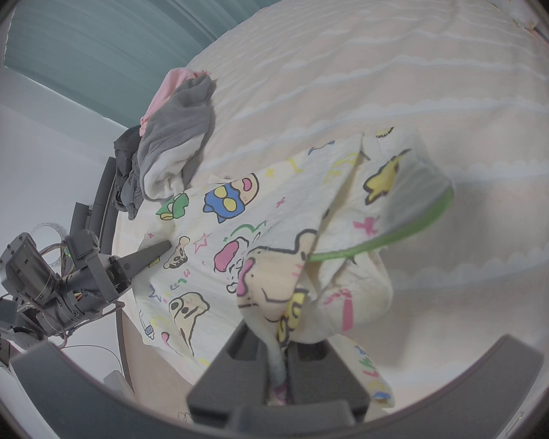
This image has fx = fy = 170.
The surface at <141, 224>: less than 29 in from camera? yep
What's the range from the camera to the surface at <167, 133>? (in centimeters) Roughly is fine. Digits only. 23
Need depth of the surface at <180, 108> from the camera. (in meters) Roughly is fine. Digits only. 0.25
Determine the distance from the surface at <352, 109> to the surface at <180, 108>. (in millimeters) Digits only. 292
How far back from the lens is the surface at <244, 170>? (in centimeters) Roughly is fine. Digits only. 20
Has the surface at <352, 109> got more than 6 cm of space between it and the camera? yep
